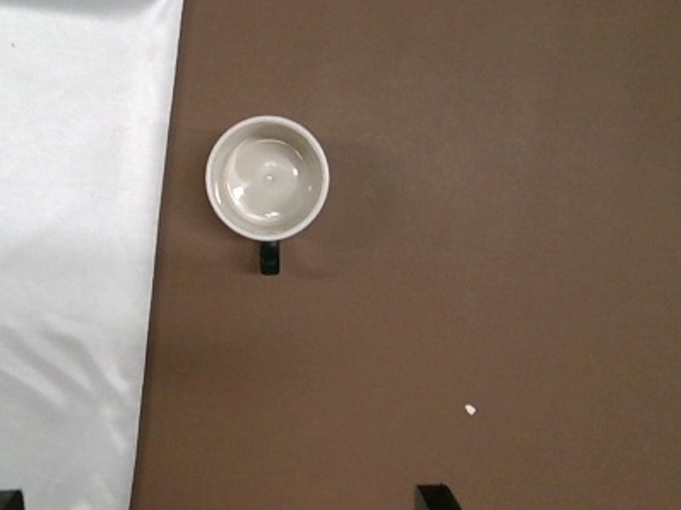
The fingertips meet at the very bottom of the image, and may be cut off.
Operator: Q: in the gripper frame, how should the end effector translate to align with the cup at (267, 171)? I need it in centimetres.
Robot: Slide 2 centimetres to the right and 8 centimetres up.
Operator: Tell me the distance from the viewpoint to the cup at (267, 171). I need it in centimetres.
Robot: Somewhere near 59 centimetres.
